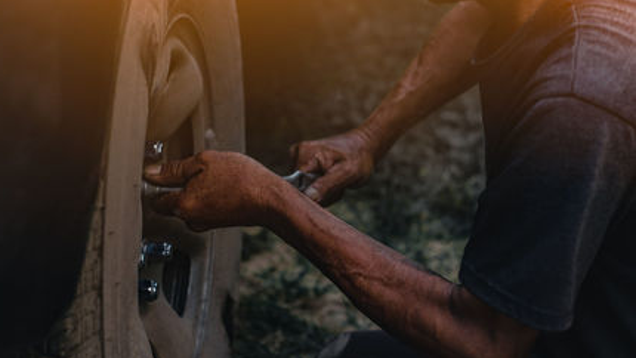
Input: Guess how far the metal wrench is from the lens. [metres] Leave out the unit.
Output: 1.44
